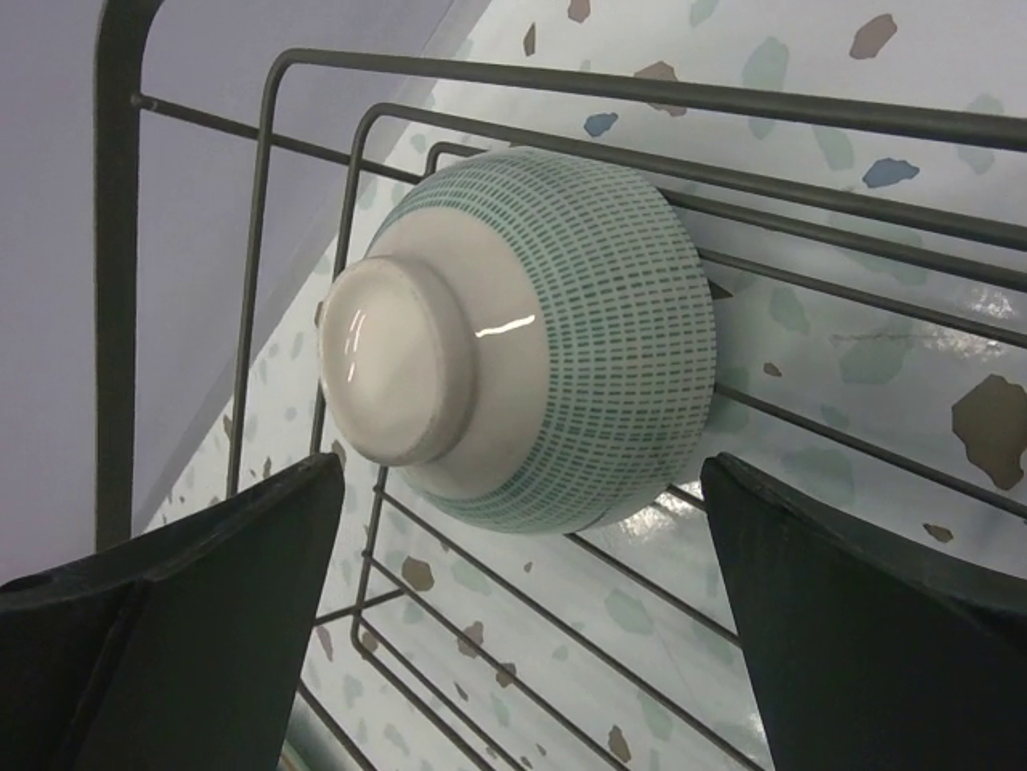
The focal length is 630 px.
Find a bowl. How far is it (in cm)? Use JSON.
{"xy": [519, 341], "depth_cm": 13.4}
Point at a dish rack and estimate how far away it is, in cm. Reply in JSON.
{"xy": [116, 240], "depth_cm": 15.3}
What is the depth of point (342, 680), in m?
0.328
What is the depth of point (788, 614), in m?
0.104
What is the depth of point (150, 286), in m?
0.298
